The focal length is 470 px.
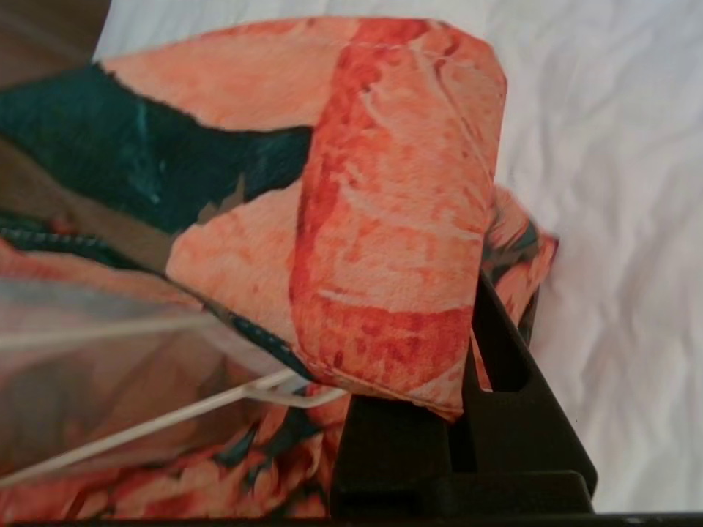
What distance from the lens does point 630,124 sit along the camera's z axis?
0.34 metres

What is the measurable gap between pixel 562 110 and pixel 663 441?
0.26m

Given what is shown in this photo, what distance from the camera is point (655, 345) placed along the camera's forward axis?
31.5 centimetres

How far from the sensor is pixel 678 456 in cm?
30.3

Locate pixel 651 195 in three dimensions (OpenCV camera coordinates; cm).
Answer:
(22.0, -5.0, 32.7)

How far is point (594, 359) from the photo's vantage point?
333 mm

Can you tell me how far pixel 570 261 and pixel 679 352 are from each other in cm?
9.6

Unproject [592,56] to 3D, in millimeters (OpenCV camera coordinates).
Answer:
(189, -162, 353)

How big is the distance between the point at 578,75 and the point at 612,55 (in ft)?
0.09

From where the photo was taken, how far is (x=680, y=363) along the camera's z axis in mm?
307

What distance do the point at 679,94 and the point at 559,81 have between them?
0.296ft

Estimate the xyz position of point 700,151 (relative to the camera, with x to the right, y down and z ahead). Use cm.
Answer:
(24.3, -7.8, 30.8)

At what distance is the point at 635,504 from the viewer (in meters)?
0.31

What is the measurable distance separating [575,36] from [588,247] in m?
0.17

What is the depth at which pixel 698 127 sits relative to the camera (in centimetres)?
30.5

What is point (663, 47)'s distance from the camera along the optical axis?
1.028 ft

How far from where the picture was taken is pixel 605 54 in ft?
1.14

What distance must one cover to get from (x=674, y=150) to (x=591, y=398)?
19.0 cm
